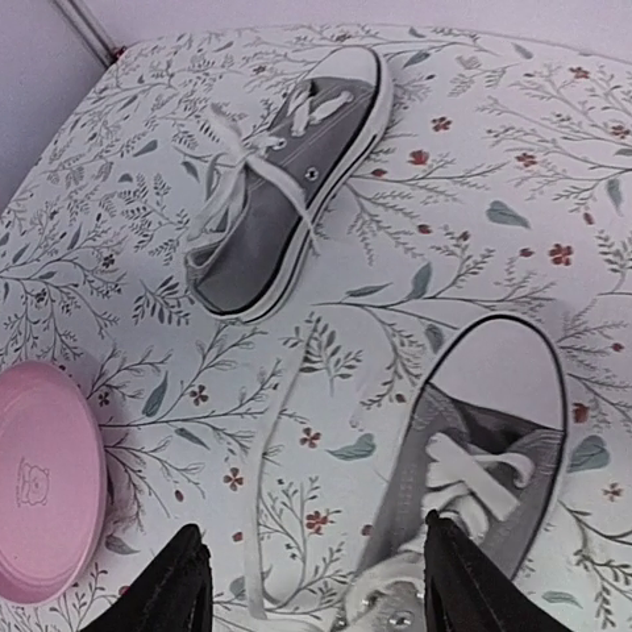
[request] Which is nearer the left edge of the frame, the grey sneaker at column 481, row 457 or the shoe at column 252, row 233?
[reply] the shoe
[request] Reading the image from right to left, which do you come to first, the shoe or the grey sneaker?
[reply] the grey sneaker
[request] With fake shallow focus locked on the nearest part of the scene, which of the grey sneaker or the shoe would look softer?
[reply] the shoe
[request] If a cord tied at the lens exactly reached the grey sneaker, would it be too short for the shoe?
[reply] yes
